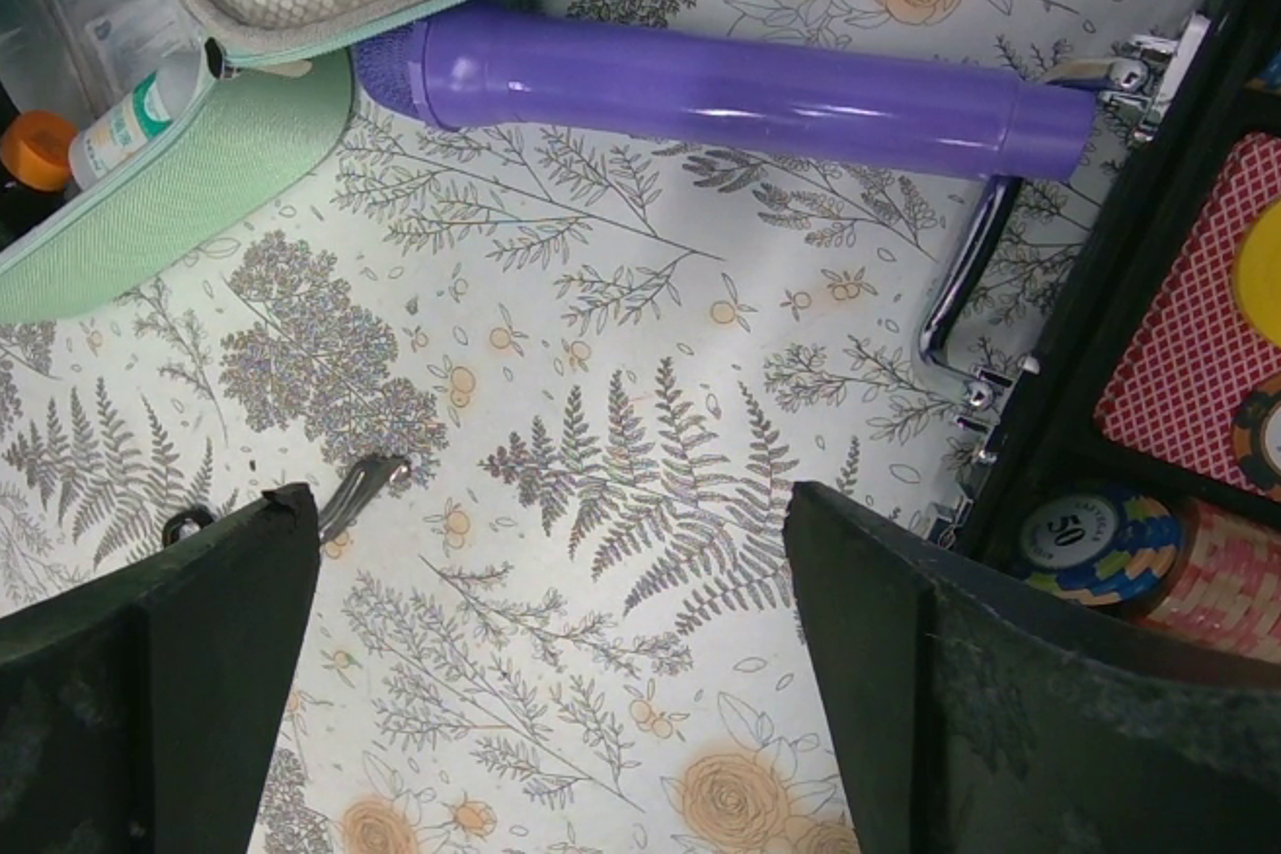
For a 20 mm opening, is the purple tube narrow enough? Return a boolean.
False
Along its longest axis, how long is the purple tube? (Unit: millimeters)
About 205 mm
How far is the purple tube from where the picture was taken? (Unit: millimeters)
About 276 mm
